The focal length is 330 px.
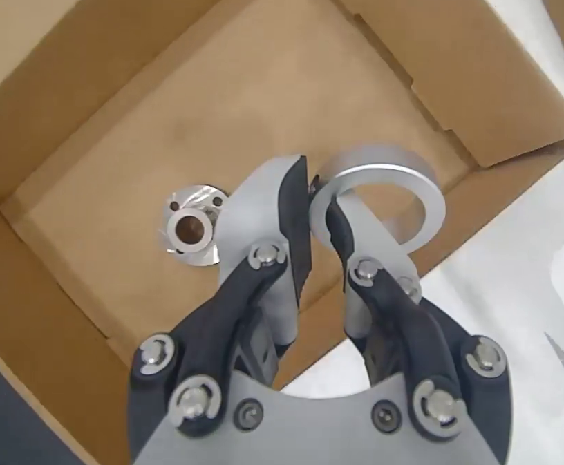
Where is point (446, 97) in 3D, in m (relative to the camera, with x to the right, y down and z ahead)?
(0.104, -0.085, 0.194)

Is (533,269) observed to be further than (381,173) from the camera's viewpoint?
Yes

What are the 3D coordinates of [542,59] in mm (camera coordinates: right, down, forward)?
(179, -117, 197)

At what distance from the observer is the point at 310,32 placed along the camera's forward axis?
0.21 metres

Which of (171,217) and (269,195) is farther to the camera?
(171,217)

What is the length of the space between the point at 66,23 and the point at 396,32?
0.19m

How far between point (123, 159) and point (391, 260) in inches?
8.33

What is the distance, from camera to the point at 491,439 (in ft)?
0.21

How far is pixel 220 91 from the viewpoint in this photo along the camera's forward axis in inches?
8.73

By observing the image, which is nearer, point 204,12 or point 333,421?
point 333,421

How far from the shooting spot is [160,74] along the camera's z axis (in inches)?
8.75

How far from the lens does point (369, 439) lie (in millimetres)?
62

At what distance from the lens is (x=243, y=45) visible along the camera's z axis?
21.3 cm

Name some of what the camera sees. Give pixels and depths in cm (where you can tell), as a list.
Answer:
- smooth metal ring [428, 213]
- flanged bushing [189, 230]: 22.6 cm

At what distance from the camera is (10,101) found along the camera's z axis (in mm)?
176

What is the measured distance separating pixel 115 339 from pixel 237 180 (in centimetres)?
15.1

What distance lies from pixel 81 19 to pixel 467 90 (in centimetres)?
21.6

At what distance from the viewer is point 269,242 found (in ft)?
0.33
